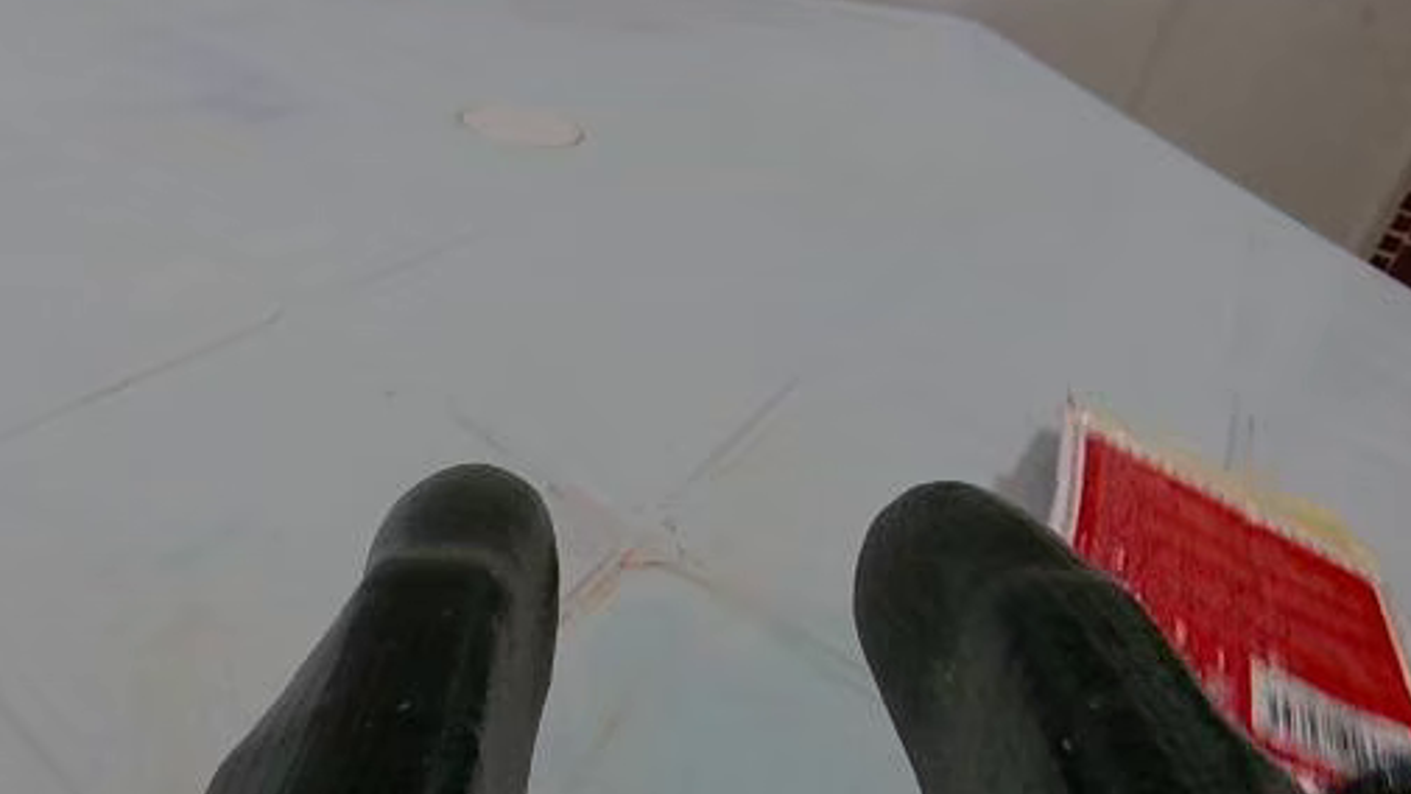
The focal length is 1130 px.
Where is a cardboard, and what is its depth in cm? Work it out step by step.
Location: (1236, 594)
Edges: (1088, 409), (1404, 749)
Size in pixels = √((1404 − 1088)² + (749 − 409)²) = 464 px
Real size ≈ 10.4 cm
Distance = focal length × real size ÷ size in pixels = 1130 × 10.4 ÷ 464 = 25.3 cm
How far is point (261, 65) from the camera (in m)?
0.46
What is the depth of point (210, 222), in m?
0.32
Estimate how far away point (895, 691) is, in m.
0.10
